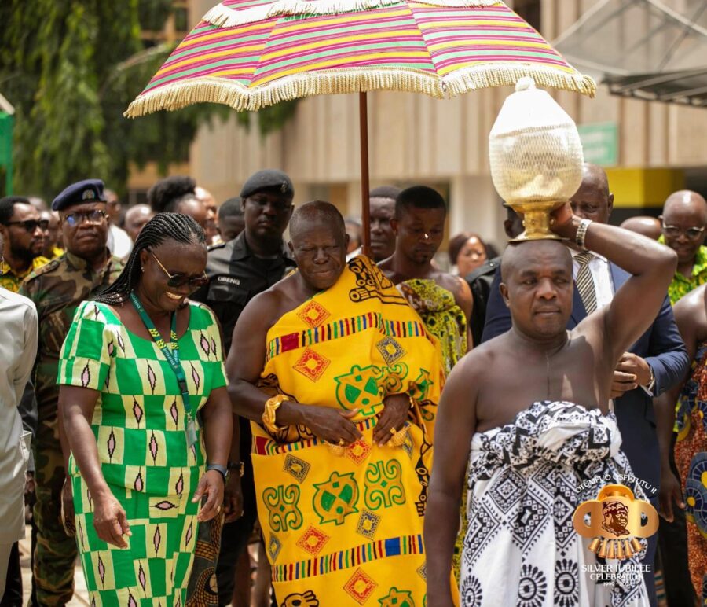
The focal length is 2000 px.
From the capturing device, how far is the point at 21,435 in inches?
356

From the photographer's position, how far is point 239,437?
405 inches

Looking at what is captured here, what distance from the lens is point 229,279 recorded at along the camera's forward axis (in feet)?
35.9

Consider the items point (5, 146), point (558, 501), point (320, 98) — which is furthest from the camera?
point (320, 98)

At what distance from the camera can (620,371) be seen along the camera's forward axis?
7.78 meters

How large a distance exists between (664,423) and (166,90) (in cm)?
294

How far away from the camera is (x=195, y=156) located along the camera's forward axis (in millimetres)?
58841

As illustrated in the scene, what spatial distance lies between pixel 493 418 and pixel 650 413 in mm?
2326

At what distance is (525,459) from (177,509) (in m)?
2.33

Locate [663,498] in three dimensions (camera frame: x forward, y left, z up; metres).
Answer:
(9.48, -1.47, -0.92)

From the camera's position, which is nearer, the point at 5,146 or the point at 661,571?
the point at 661,571

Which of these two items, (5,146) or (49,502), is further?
(5,146)

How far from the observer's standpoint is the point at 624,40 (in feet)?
66.9

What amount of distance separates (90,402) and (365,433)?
5.23 ft

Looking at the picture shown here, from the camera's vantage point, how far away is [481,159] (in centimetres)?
4186

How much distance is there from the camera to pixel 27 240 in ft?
42.2

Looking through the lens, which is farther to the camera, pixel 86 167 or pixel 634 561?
pixel 86 167

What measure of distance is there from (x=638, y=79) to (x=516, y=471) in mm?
13246

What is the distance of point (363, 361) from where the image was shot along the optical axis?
8897 mm

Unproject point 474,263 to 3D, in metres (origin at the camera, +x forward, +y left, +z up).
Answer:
(19.00, -1.15, 0.38)

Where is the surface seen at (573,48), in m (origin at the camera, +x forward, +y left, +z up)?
(21.05, -2.31, 2.68)

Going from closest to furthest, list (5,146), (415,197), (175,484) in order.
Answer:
(175,484) → (415,197) → (5,146)

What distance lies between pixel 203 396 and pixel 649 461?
6.14ft
